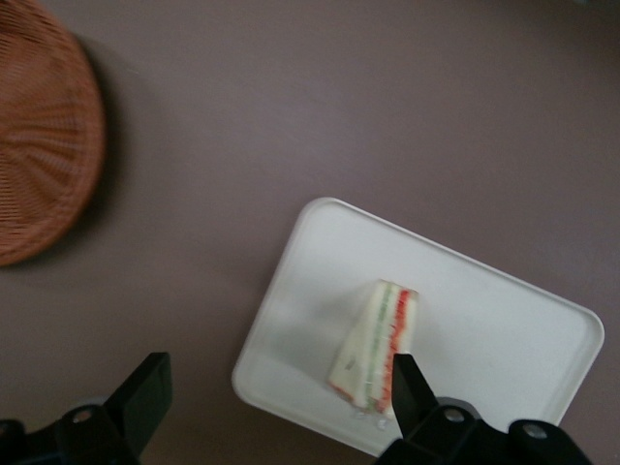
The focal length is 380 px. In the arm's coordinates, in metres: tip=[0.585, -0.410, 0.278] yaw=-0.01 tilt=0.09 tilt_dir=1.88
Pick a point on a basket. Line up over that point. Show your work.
Basket: pixel (50, 102)
Spot straight below the gripper: (308, 264)
Error right in the picture: about -0.278 m
Error up in the picture: about 0.185 m
Picture right, in the arm's axes = (cos(yaw), sin(yaw)) = (cos(-0.01), sin(-0.01)) = (1.000, -0.010)
Picture up, in the arm's axes = (-sin(yaw), cos(yaw)) = (0.010, 1.000)
Move = error right * picture right + error up * picture up = -0.278 * (1.000, -0.010) + 0.185 * (0.010, 1.000) = (-0.276, 0.188) m
New position = tip + move = (0.585, -0.410) + (-0.276, 0.188) = (0.309, -0.222) m
Distance to move = sqrt((-0.276)^2 + 0.188^2) = 0.334 m
Lined up before moving (within 0.02 m)? 0.334 >= 0.02, so no
